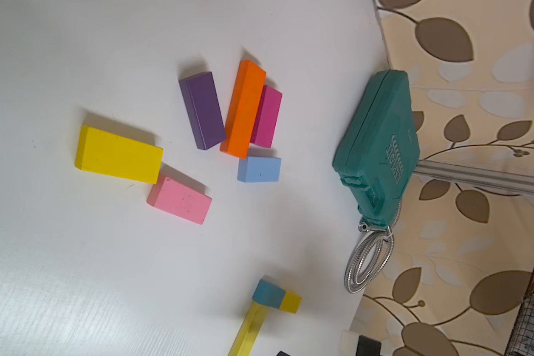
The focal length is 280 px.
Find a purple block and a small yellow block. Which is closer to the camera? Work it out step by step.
Purple block: at (197, 86), depth ≈ 25.2 cm
Small yellow block: at (112, 155), depth ≈ 21.5 cm
Depths: 21.5 < 25.2
Closer: small yellow block
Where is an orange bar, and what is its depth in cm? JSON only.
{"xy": [251, 75], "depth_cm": 29.0}
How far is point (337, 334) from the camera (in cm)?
70.8
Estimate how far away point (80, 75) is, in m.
0.200
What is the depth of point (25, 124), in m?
0.185
